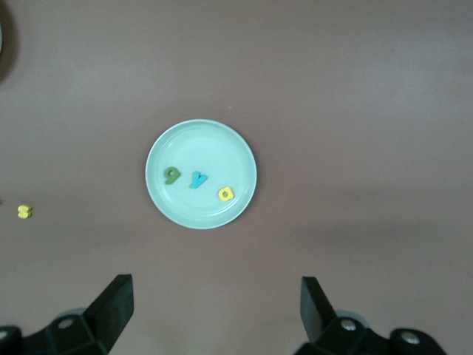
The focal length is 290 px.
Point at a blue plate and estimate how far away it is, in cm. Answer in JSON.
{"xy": [205, 151], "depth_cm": 52.0}
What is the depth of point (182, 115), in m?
0.514
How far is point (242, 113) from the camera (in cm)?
51.2
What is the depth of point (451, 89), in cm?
49.7
